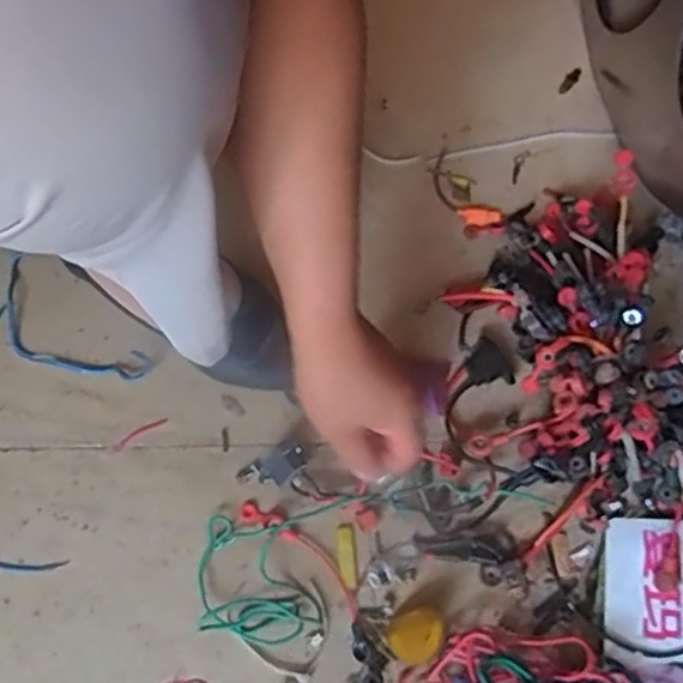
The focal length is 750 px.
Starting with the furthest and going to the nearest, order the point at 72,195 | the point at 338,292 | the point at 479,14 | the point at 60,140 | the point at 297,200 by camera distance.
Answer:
the point at 479,14 > the point at 338,292 > the point at 297,200 > the point at 72,195 > the point at 60,140

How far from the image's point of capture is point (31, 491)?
56.0 centimetres

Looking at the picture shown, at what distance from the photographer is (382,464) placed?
0.516 metres

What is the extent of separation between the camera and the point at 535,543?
570 mm

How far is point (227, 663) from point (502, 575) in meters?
0.214

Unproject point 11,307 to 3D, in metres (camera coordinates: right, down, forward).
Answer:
(-0.279, -0.028, 0.616)

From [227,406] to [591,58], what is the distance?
0.498 m

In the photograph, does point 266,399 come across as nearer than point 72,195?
No

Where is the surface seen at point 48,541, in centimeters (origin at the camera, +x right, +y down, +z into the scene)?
(-22.3, 15.2, 54.7)

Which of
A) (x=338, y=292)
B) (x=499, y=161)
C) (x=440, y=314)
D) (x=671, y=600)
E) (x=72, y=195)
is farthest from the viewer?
(x=499, y=161)

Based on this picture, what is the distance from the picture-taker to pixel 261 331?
578 mm

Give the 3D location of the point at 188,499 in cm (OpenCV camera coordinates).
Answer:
(-12.0, 12.3, 57.2)

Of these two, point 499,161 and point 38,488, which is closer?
point 38,488

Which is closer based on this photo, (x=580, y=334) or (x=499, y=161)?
(x=580, y=334)

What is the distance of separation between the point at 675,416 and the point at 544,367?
0.313 feet

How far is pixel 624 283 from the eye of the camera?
58.2cm

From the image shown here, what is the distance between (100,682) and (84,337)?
274 mm

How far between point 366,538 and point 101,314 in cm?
29.0

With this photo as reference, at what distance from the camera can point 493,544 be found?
578mm

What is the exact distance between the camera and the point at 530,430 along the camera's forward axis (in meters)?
0.595

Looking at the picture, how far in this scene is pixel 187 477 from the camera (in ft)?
1.903

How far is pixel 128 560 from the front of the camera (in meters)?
0.549

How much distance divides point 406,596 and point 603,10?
585 mm
